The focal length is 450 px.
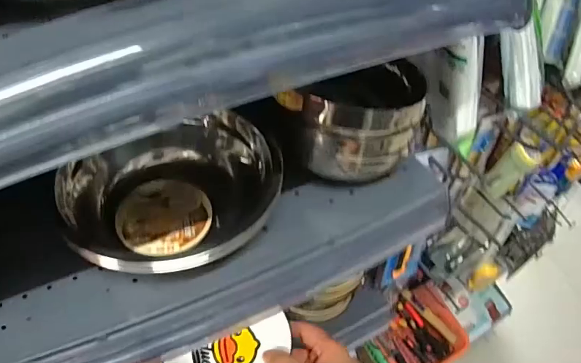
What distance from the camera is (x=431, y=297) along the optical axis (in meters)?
1.53

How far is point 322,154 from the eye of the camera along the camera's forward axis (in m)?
0.44

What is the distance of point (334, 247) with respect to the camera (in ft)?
1.30

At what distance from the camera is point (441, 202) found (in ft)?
1.50

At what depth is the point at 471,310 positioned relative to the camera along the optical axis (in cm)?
161.5

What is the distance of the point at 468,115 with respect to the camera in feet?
1.59

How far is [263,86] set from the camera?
209mm
